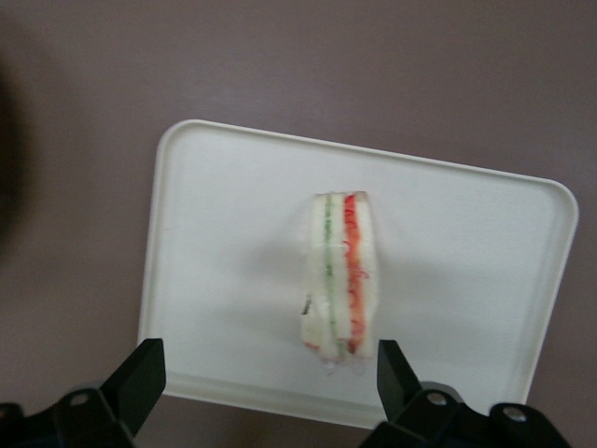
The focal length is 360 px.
Prompt: Tell me how to nudge the arm so it's aiming right at the tray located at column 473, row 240.
Response: Go 17.2 cm right and 1.3 cm up.

Prompt: Find the distance between the tray and the camera.
Response: Depth: 33.2 cm.

